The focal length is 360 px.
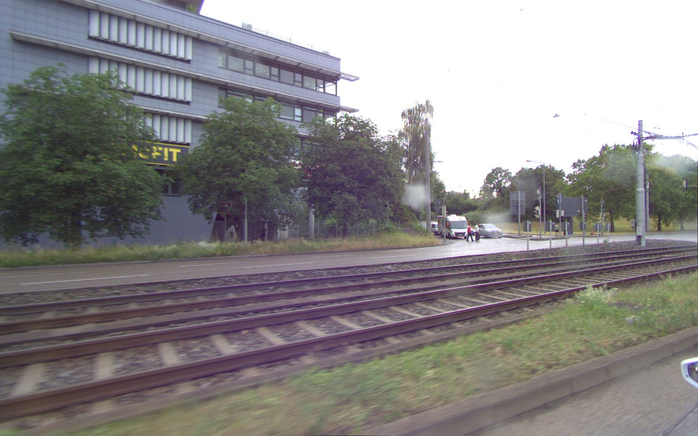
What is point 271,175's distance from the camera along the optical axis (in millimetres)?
22179

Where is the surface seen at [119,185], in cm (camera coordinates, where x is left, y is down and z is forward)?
(1090, -158, 1678)

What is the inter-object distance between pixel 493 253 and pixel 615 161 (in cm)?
6562

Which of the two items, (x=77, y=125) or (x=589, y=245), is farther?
(x=589, y=245)

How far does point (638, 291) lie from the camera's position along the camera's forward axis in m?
6.29

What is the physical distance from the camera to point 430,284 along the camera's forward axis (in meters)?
8.63

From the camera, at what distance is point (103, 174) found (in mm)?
16675

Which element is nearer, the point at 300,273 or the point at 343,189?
the point at 300,273

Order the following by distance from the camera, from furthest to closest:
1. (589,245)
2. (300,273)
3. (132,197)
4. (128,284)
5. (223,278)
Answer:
(589,245) > (132,197) > (300,273) > (223,278) > (128,284)

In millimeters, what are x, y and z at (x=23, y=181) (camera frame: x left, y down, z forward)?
(14395, -1666, 15685)

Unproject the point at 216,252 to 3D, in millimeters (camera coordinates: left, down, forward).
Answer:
(7096, 1628, 18860)

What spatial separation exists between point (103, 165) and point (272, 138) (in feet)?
32.6

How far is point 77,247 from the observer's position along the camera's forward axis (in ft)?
54.7

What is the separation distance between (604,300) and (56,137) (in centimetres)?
2231

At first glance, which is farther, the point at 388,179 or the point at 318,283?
the point at 388,179

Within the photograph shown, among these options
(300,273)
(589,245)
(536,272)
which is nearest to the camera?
(300,273)

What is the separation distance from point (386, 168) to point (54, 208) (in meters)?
20.8

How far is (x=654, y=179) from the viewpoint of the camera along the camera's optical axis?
68843 millimetres

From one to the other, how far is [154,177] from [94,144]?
10.5 feet

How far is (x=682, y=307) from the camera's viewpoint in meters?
5.27

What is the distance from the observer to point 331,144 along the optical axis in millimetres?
26612

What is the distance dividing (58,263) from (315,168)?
1978 centimetres

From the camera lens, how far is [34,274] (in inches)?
466
